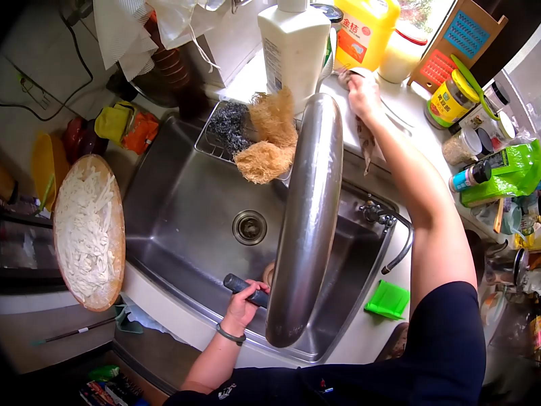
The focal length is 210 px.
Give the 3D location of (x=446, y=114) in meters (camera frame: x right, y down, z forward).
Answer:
(0.377, -0.188, 0.297)

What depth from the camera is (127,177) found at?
19.36 inches

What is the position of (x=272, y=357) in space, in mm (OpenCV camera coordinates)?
(-1, 365, 395)

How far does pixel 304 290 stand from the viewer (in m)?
0.09

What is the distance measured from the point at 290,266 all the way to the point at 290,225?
0.02m

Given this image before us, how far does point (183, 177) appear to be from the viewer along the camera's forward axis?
27.70 inches

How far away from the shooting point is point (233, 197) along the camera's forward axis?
2.244 feet

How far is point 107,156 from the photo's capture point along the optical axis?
1.599 ft

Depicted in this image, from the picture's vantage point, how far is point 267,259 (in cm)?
64.6

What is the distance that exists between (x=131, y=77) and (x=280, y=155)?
0.952 feet

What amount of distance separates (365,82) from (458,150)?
24.6 centimetres

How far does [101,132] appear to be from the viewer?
1.518ft

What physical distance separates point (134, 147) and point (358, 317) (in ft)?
2.31

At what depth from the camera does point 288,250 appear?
8.8 cm

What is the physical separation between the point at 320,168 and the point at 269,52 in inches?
10.38

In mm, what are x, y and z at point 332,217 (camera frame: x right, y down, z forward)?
(28, 7, 90)

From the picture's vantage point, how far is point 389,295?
14.78 inches

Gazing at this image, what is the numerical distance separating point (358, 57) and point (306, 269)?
18.08 inches
